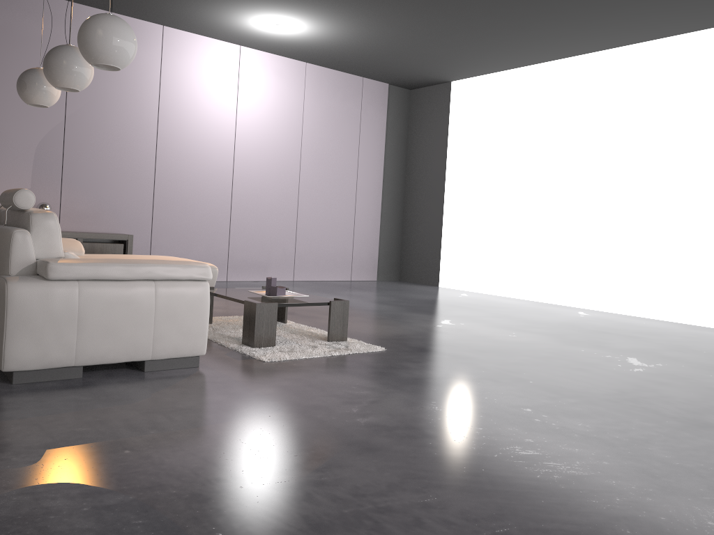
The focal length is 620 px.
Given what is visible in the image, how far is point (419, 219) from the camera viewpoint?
9.41 m

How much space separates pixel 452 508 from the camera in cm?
171

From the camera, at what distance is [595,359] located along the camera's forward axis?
13.2 feet

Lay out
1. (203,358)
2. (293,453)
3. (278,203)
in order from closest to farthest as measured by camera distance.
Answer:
(293,453) < (203,358) < (278,203)

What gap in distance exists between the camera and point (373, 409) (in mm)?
2606

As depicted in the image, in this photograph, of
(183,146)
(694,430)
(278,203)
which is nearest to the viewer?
(694,430)

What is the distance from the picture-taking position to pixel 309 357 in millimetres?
3561

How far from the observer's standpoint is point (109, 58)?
3300mm

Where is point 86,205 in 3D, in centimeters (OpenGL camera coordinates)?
(-296, 34, -677)

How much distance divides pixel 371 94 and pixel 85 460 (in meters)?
7.87

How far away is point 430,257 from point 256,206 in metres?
2.74

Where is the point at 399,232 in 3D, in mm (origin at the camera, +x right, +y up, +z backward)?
(672, 74, -9679)

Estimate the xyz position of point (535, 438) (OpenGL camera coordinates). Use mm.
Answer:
(678, -767, -2349)

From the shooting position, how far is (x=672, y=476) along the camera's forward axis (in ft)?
6.69

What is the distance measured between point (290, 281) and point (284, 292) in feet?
14.4

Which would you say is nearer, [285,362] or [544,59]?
[285,362]

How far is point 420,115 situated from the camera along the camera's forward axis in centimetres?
950

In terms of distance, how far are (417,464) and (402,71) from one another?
23.9 ft

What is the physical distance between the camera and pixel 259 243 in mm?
8117

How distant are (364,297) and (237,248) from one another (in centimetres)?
197

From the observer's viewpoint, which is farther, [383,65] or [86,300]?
[383,65]

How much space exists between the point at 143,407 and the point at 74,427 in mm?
307

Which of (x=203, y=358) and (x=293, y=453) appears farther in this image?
(x=203, y=358)
